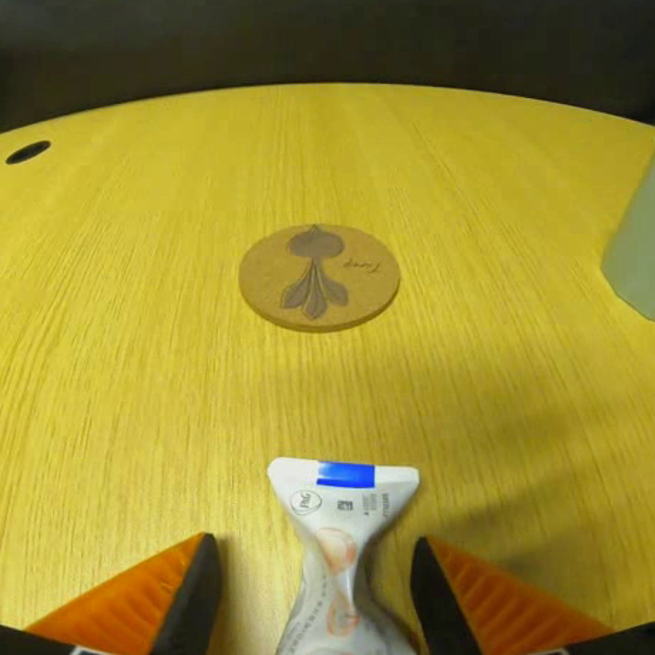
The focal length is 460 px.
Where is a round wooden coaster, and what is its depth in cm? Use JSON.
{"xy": [322, 275], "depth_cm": 21.1}
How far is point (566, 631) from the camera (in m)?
0.08
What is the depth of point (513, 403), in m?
0.17
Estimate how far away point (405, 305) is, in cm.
20.5
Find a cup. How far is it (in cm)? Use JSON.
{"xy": [651, 278], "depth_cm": 18.8}
